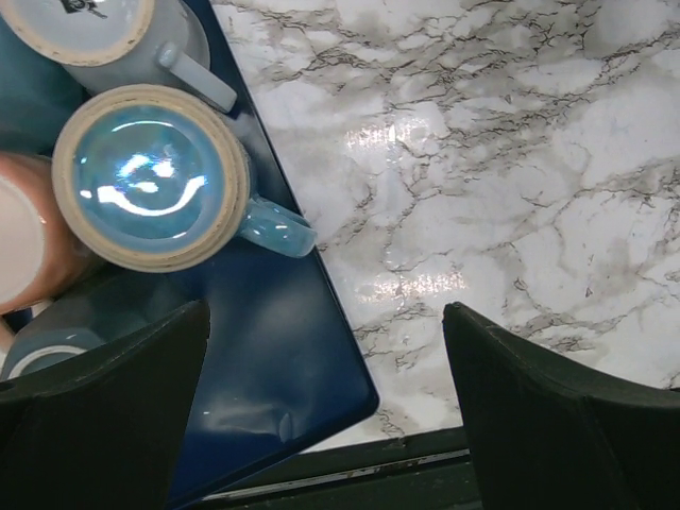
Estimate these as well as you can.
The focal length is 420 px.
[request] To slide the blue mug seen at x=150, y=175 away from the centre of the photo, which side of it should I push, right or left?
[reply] Right
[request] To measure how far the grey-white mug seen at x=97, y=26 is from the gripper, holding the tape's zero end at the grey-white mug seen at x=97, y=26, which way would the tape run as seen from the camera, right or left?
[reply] Right
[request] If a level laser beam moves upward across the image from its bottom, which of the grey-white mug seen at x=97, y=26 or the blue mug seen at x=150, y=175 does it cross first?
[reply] The blue mug
